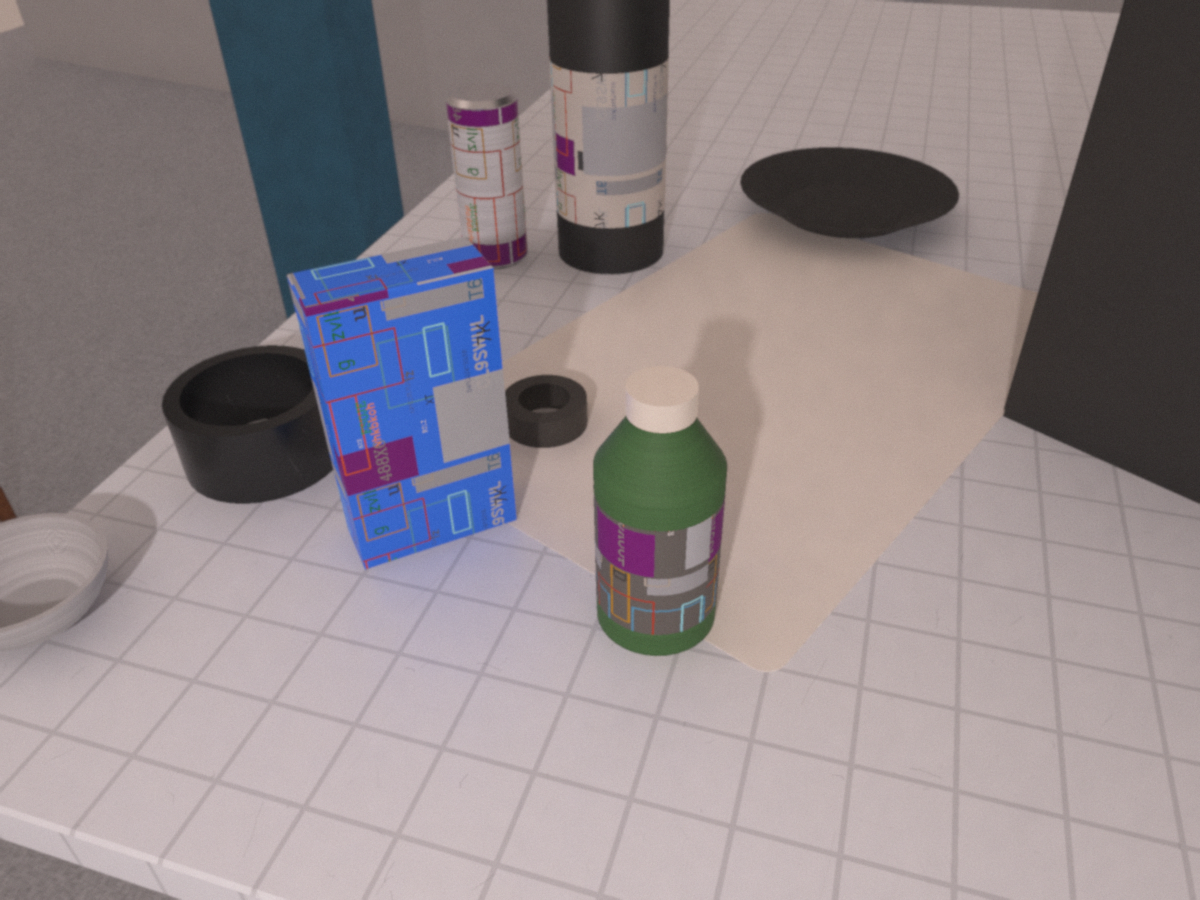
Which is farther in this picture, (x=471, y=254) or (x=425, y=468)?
(x=425, y=468)

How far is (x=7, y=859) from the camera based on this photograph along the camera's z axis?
4.346 ft

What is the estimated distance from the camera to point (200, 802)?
0.39 metres

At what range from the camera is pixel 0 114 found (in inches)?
154.37

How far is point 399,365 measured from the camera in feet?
1.44

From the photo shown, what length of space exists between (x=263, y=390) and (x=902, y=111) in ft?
2.61

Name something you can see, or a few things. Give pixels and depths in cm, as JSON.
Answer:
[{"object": "box", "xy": [410, 394], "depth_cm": 45.0}]

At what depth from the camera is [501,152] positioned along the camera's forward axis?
0.71 metres

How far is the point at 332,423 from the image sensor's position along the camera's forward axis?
43.9 cm

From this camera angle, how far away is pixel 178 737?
0.42 m

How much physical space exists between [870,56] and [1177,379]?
2.851 ft

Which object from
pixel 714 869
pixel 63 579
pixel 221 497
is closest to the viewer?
pixel 714 869

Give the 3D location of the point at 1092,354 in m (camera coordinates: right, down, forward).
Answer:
(0.278, -0.054, 0.536)

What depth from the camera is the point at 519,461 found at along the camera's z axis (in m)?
0.57

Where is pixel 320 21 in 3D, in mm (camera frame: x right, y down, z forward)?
(-545, -835, 1852)

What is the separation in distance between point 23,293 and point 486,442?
271.2 centimetres

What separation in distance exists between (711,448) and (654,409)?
0.125 ft

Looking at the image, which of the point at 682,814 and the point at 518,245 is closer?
the point at 682,814
